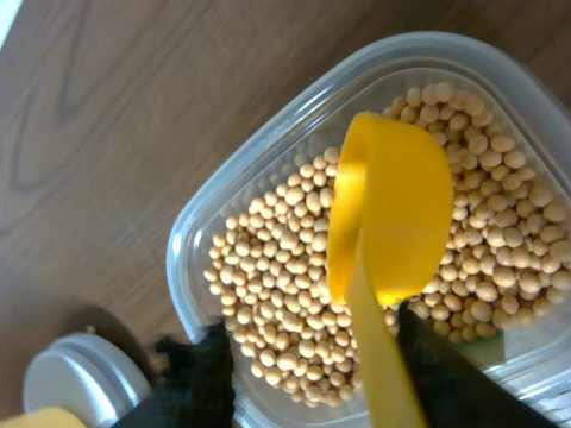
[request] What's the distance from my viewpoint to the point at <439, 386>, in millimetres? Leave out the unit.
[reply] 61
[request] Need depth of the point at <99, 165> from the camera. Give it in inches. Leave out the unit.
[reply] 12.3
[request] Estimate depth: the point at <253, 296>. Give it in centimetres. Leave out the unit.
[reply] 17.7
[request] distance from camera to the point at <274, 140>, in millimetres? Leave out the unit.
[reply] 148
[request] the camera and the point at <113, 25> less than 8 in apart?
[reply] no
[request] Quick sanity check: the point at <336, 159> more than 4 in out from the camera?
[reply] yes
